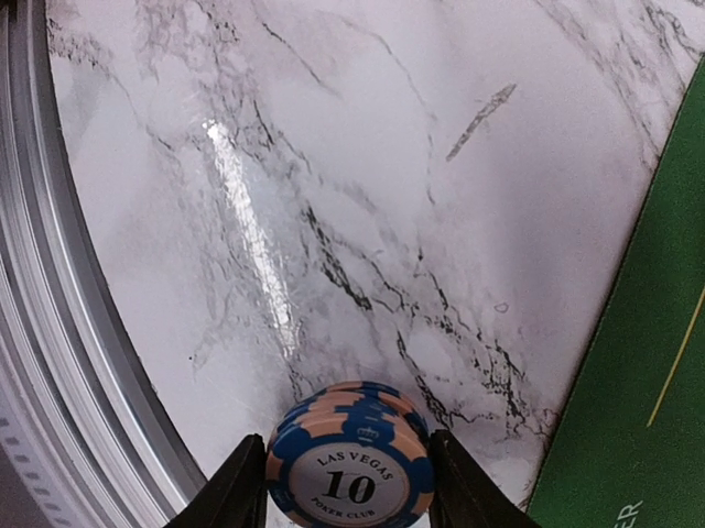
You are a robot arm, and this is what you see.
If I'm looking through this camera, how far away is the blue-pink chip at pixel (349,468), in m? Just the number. 0.079
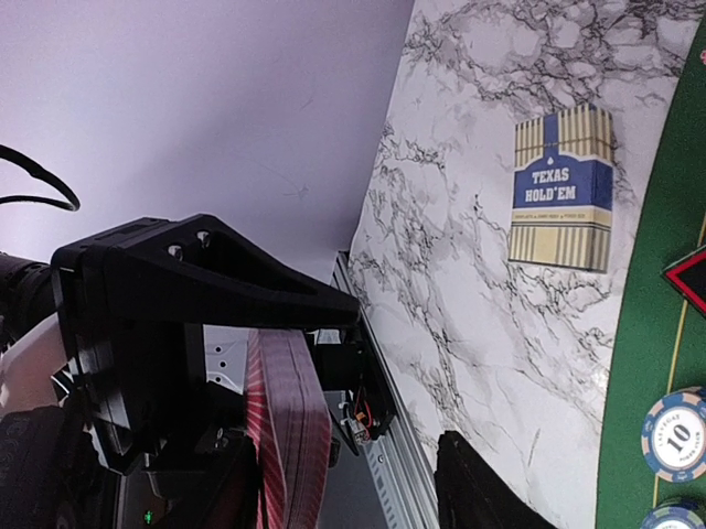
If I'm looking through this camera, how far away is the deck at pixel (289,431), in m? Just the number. 0.081
